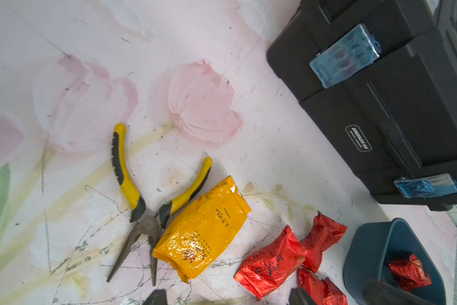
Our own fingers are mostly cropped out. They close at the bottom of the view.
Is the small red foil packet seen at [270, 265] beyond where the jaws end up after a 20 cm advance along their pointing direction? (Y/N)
N
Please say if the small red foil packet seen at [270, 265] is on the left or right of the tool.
Right, I think.
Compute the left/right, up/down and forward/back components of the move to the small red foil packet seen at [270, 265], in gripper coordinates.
Shift 5.4 cm right, 11.9 cm down and 12.9 cm forward.
